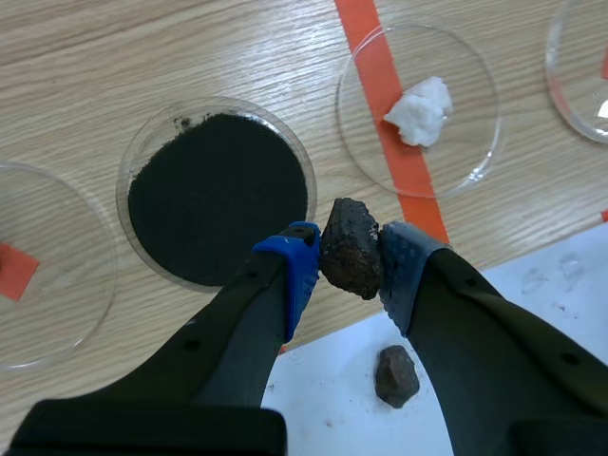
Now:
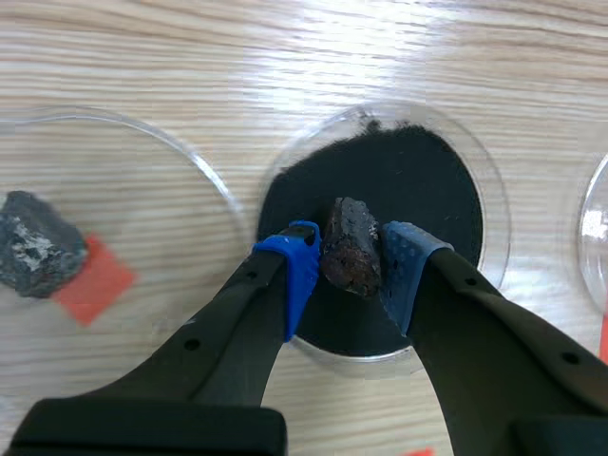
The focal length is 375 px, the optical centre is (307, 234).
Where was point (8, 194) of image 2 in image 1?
out of view
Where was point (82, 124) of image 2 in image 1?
out of view
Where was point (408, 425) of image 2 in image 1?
hidden
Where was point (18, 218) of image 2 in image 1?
out of view
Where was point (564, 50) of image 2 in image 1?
out of view
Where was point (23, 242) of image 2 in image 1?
out of view
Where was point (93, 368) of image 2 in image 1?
[5, 335]
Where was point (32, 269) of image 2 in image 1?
out of view
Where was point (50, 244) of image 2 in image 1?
out of view
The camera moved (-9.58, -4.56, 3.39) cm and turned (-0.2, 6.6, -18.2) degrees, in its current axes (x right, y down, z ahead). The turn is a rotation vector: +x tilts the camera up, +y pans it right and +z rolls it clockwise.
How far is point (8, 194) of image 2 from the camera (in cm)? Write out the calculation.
In image 1: out of view, so can't triangulate
Depth ≈ 10.6 cm
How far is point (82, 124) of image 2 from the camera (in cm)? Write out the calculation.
In image 1: out of view, so can't triangulate
Depth ≈ 11.0 cm
